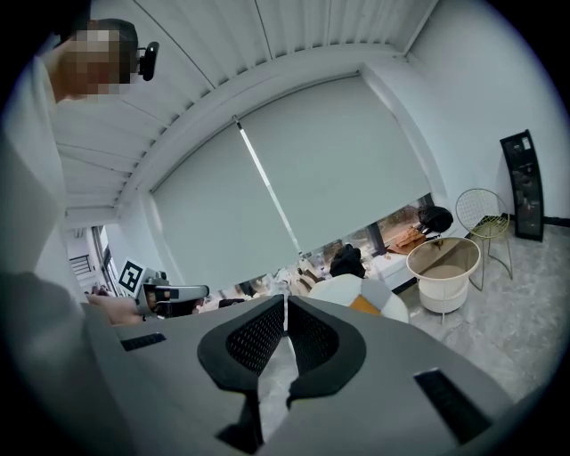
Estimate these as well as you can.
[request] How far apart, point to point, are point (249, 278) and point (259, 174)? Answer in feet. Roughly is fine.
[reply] approx. 4 feet
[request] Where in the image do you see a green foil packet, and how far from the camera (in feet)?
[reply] The camera can't see the green foil packet from here.
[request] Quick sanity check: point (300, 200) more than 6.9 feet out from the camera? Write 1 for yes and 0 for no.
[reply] 0
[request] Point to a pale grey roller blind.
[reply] (294, 178)
